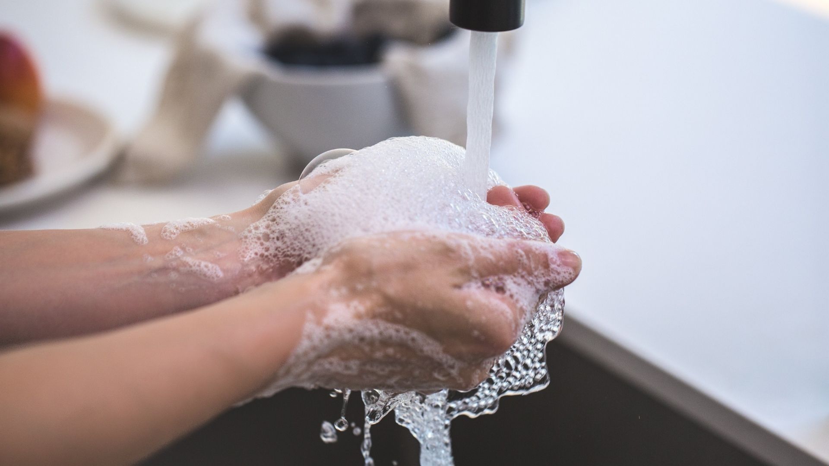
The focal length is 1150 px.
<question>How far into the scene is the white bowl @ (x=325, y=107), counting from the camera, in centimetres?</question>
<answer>Maybe 99.4 cm.</answer>
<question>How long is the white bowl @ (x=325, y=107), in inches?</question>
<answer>Maybe 5.5 in.</answer>
